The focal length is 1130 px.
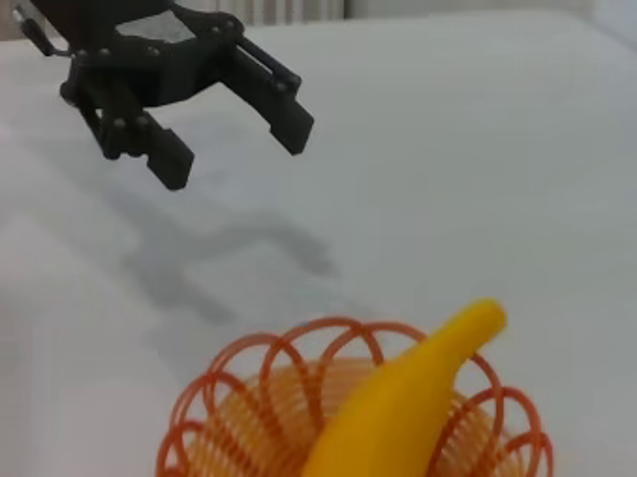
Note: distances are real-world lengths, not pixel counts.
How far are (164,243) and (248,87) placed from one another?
0.100 metres

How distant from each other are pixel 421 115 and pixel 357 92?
0.056 m

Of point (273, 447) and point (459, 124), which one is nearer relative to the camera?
point (273, 447)

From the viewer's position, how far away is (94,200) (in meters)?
0.626

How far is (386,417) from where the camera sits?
360mm

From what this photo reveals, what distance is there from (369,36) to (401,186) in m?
0.280

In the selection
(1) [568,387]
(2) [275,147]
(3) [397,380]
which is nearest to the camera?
(3) [397,380]

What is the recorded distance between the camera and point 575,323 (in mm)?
525

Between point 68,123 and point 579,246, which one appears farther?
point 68,123

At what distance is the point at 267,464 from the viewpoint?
1.308 feet

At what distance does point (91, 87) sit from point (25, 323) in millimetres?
110

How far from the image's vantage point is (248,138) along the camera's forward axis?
707 mm

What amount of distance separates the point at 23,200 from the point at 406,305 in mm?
227

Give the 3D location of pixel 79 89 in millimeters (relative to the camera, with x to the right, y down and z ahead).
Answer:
(-108, -68, 513)

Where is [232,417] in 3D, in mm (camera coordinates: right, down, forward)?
(-30, 62, 397)

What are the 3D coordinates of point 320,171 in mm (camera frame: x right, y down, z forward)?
(1, -39, 666)

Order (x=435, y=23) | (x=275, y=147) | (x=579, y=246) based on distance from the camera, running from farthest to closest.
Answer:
(x=435, y=23) > (x=275, y=147) > (x=579, y=246)

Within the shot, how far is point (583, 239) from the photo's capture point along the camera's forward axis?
0.600m

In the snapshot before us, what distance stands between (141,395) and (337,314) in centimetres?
10.4

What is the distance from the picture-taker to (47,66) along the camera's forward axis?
816 millimetres

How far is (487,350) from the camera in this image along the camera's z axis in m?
0.502

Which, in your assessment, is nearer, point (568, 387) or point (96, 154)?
point (568, 387)

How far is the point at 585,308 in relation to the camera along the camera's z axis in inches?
21.16
